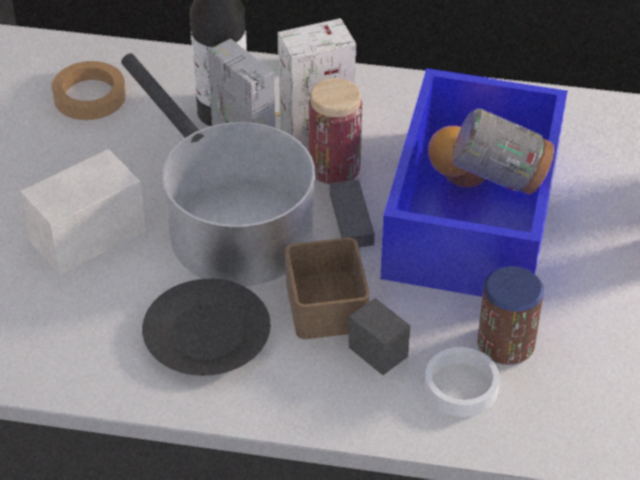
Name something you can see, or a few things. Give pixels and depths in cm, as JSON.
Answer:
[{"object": "bin", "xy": [325, 286], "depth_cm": 198.9}]

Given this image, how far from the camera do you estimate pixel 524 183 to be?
1.95 meters

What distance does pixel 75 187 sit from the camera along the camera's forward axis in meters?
1.99

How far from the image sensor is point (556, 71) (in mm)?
2644

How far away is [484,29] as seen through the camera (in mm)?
2605

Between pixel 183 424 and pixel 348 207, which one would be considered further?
pixel 348 207

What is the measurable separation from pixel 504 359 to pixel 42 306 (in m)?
0.60

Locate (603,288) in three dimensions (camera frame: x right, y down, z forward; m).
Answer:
(0.375, 0.064, 1.993)

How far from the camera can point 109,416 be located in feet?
6.04

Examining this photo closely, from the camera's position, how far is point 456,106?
84.22 inches

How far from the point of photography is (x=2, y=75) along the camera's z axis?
229.3cm

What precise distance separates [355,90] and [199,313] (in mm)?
375

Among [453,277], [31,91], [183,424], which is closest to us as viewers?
[183,424]

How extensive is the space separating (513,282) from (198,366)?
404 mm

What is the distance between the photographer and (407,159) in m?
1.99

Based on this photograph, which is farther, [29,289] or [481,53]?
[481,53]

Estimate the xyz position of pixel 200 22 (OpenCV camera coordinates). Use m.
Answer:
(-0.165, -0.300, 2.081)

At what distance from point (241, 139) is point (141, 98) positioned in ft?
0.85
